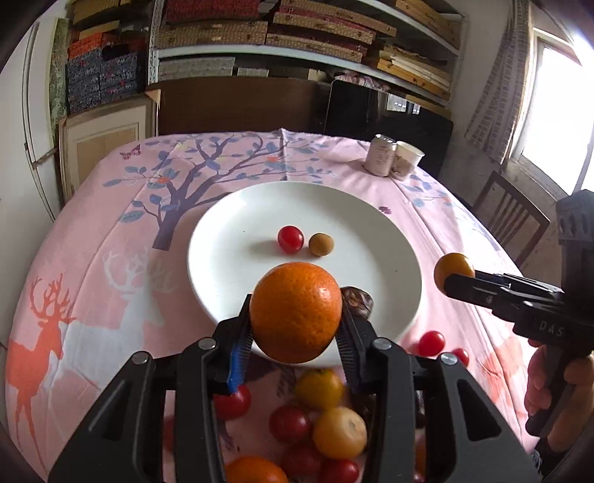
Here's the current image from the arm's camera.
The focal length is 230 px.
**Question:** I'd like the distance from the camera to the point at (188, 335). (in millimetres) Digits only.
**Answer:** 177

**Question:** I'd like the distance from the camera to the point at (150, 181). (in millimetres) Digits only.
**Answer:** 345

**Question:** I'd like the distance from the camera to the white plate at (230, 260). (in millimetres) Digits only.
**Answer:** 242

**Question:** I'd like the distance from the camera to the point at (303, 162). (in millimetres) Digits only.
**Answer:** 474

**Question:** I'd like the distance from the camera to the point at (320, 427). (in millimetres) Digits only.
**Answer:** 120

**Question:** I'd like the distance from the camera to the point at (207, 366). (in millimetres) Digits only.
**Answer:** 68

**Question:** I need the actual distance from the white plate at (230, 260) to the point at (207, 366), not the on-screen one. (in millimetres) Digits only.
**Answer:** 180

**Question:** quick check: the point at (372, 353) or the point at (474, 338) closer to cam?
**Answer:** point at (372, 353)

